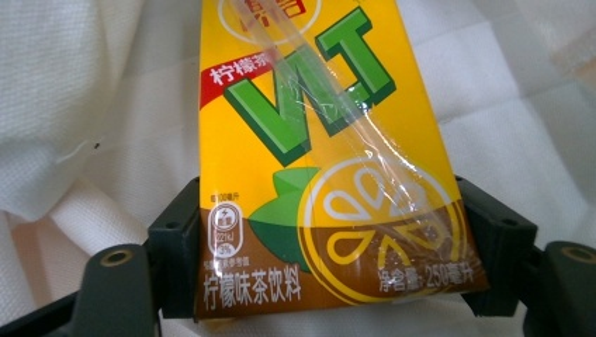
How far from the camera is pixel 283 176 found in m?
0.067

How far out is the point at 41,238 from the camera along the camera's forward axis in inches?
4.63

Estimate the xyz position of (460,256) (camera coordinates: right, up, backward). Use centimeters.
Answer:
(3.3, -1.8, -6.2)

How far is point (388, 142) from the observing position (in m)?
0.069

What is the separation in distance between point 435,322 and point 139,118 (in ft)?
0.450

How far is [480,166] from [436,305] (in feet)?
0.219

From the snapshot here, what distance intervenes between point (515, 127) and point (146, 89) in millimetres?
165

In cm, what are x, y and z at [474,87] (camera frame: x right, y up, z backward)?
(8.0, 3.7, -13.8)

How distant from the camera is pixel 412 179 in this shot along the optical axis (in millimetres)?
66

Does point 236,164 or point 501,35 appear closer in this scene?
point 236,164

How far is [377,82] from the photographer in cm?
7.5

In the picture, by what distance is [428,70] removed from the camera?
0.455 feet

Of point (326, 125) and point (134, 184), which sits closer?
point (326, 125)

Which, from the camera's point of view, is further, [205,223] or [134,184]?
[134,184]

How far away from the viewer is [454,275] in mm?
61

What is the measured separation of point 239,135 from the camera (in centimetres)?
7.1

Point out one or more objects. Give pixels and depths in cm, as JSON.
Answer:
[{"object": "yellow lemon-tea carton", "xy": [316, 127], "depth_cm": 7.1}]

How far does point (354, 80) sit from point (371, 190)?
1.11 inches
